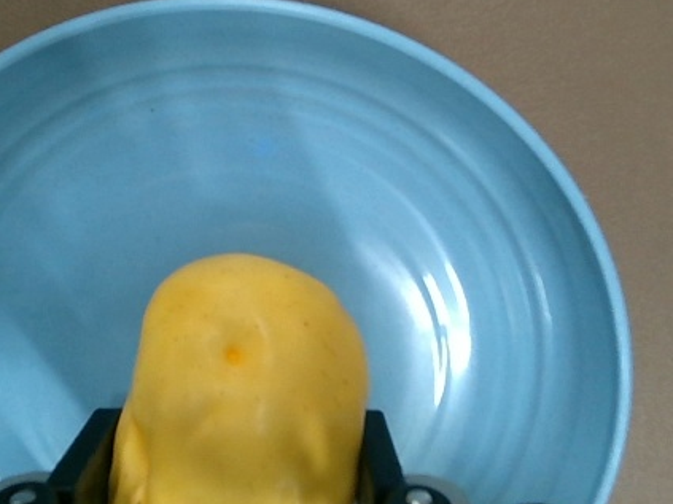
farther from lens, the plate at pixel x=247, y=104 or the potato at pixel x=241, y=376: The plate
deeper of the spot at x=61, y=347 and the spot at x=355, y=21: The spot at x=61, y=347
sensor-to-spot at x=592, y=62 distance: 16 centimetres
the spot at x=657, y=158 vs the spot at x=3, y=496 nearer camera: The spot at x=3, y=496
distance camera to the spot at x=206, y=96: 15 centimetres
estimated depth of the spot at x=147, y=272: 16 centimetres
line length the potato at pixel x=241, y=376 to the plate at pixel x=247, y=104: 7 centimetres
